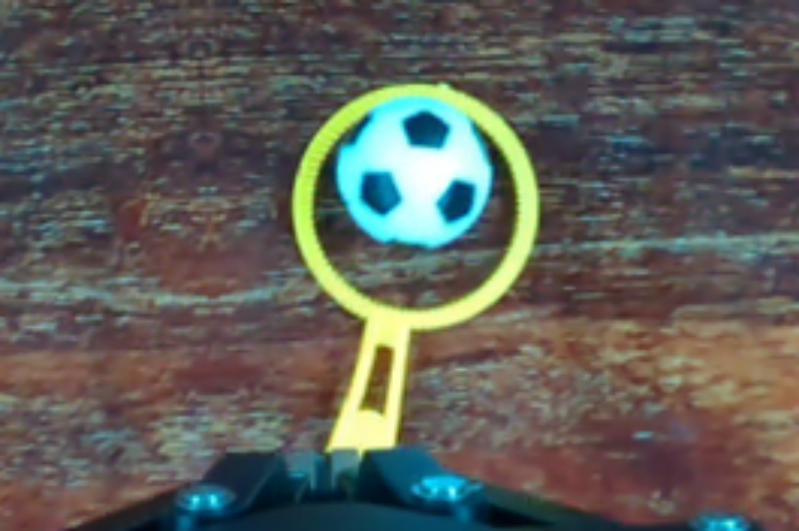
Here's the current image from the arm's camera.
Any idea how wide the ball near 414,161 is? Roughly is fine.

0.03m.

